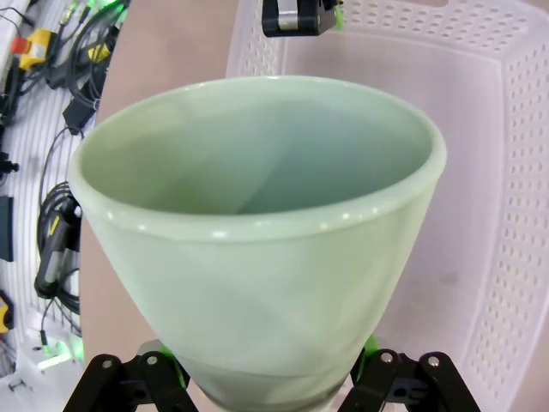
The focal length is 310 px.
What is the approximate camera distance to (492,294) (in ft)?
0.659

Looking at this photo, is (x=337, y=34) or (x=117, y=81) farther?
(x=117, y=81)

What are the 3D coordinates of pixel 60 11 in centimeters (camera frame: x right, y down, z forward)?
(-50.4, -48.1, 47.4)

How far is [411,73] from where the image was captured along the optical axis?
0.701ft

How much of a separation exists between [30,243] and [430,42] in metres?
0.745

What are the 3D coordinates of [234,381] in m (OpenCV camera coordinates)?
(-0.012, 0.045, 0.076)

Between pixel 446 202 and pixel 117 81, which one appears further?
pixel 117 81

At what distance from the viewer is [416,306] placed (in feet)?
0.720

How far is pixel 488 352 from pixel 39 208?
2.362 ft

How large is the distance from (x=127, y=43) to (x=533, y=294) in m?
0.420

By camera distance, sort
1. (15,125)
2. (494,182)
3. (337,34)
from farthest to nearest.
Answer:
1. (15,125)
2. (337,34)
3. (494,182)

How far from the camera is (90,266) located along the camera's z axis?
290mm

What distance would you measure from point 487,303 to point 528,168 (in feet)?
0.364

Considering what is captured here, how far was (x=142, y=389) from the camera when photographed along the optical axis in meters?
0.086

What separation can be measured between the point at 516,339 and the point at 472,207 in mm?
106

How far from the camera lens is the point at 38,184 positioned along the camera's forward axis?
0.498 metres

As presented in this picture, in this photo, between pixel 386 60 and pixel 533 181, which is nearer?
pixel 533 181

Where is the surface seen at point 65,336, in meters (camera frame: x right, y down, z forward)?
(-0.414, 0.232, 0.478)

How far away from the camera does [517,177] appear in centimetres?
18.2

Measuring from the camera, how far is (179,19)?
257 mm

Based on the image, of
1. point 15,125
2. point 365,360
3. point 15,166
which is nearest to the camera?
point 365,360

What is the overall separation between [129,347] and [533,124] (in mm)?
412

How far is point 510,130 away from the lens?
19.1 cm
